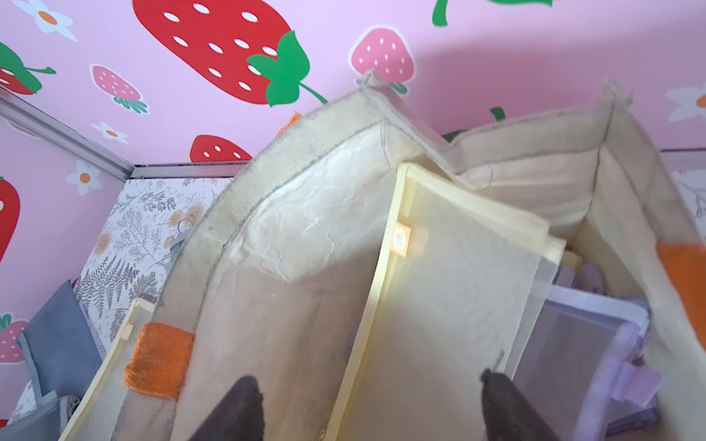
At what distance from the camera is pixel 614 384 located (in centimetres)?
20.4

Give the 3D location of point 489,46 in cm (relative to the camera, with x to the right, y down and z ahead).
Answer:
(11.9, -14.1, 30.7)

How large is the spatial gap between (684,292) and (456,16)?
243mm

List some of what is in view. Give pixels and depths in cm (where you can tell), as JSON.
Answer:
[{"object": "purple pouch", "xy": [576, 352]}, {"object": "bag", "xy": [299, 219], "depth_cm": 29.8}]

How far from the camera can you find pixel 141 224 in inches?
26.50

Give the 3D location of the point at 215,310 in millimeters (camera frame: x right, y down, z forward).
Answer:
(-94, 56, 267)

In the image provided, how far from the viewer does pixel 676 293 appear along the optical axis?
0.458 ft

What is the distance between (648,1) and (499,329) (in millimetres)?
237

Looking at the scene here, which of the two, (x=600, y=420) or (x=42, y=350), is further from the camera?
(x=42, y=350)

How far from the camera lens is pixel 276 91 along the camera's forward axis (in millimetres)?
448

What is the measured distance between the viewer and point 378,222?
0.338 m

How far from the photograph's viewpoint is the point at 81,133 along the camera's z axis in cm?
71.0

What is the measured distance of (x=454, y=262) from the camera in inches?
9.32

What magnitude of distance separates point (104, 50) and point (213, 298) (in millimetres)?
380

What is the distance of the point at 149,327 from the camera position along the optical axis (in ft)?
0.793

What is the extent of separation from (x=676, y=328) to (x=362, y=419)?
0.682 ft

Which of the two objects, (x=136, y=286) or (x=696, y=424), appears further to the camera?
(x=136, y=286)

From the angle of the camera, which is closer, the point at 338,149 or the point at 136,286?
the point at 338,149
